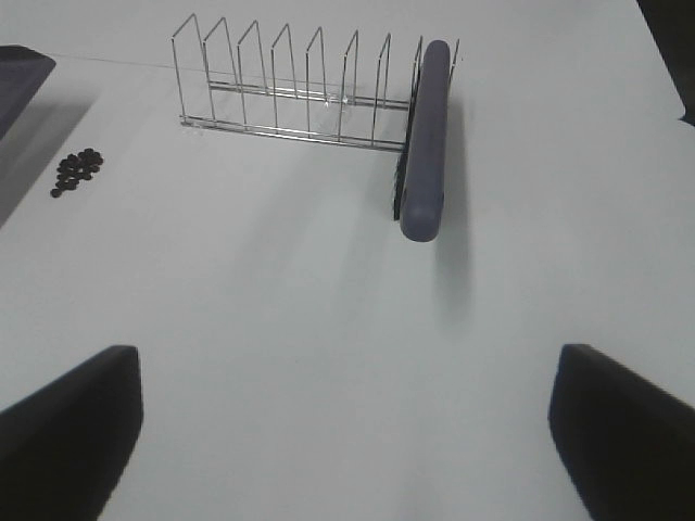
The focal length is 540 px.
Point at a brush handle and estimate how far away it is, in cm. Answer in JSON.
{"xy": [424, 187], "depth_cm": 35.6}
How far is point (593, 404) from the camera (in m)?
0.104
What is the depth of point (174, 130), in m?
0.619
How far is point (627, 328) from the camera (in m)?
0.452
